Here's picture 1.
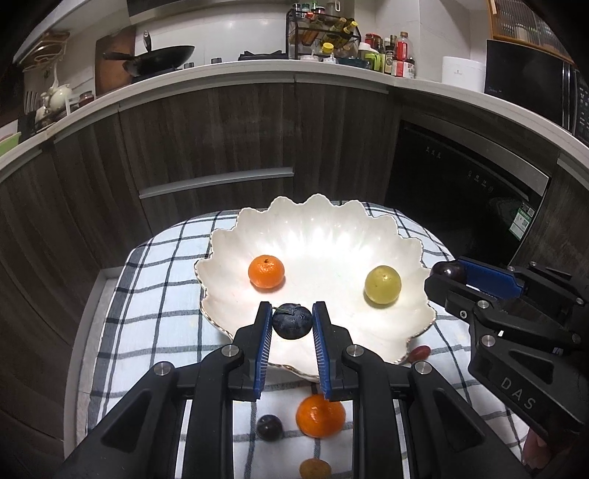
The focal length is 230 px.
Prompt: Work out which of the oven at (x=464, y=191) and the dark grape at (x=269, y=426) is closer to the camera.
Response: dark grape

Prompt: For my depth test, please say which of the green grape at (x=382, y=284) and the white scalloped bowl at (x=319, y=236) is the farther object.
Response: white scalloped bowl

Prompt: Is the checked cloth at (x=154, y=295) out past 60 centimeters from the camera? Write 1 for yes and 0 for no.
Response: 0

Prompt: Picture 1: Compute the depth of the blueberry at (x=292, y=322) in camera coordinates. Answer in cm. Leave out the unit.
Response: 11.2

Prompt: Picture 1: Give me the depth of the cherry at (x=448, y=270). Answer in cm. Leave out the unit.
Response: 12.1

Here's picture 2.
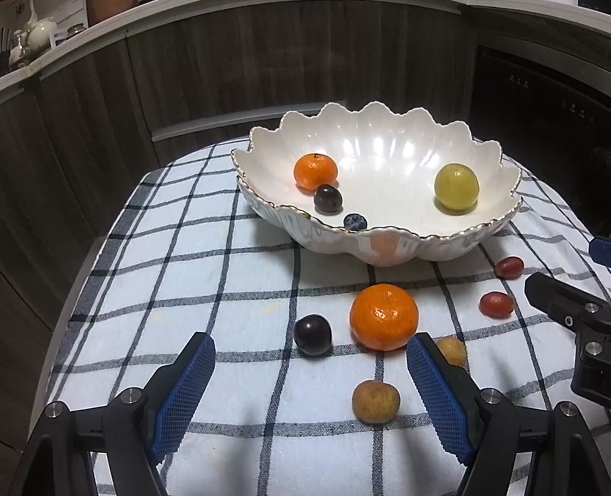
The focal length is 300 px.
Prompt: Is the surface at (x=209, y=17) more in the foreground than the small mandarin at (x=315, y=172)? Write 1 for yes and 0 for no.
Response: 0

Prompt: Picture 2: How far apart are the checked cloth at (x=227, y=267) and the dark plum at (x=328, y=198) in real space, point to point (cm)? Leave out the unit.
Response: 11.2

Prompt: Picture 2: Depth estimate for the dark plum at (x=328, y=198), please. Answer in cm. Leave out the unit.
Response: 27.8

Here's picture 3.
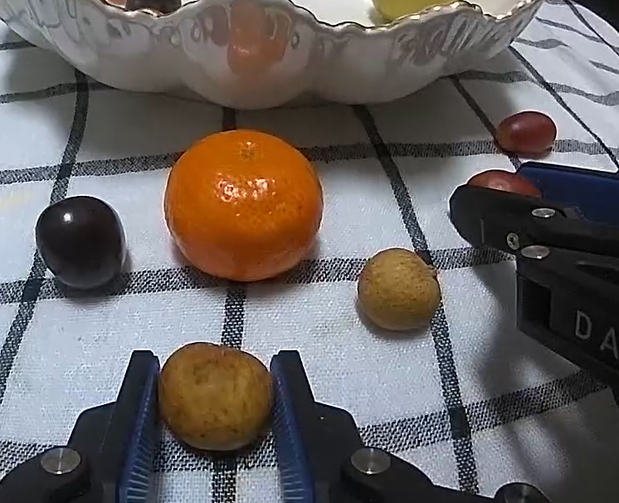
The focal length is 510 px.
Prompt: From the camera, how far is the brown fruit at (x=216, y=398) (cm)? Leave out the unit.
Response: 10.1

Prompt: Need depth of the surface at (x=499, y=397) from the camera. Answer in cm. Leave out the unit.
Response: 13.4

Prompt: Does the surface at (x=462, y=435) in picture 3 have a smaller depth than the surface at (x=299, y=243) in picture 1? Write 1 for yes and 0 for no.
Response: 1

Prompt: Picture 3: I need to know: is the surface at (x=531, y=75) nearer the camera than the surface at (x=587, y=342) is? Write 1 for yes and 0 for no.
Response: 0

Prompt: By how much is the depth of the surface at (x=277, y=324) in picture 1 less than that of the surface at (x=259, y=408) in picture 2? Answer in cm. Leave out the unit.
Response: 4.6

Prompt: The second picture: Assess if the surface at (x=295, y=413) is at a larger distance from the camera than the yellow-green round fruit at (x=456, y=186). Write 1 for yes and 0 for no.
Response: 0

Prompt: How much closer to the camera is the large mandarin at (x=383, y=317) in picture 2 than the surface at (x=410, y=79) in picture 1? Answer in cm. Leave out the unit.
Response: 33.9

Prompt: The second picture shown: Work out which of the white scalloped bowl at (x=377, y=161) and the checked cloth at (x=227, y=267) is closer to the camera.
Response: checked cloth

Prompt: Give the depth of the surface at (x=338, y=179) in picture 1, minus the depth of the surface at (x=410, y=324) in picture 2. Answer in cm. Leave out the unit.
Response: 67.9

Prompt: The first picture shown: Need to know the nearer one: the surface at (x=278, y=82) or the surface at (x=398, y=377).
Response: surface at (x=398, y=377)

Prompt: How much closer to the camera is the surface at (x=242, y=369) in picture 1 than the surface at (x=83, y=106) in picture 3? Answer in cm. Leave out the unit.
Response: 12.1

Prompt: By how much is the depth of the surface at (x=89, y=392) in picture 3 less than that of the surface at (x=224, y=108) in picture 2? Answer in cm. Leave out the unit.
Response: 63.1

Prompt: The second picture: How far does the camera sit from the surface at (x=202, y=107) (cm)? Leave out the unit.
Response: 73.8

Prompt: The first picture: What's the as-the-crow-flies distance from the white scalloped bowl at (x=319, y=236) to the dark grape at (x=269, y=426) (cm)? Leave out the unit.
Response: 27.7

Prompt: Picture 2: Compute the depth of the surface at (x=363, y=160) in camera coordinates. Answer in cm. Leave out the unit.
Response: 36.6

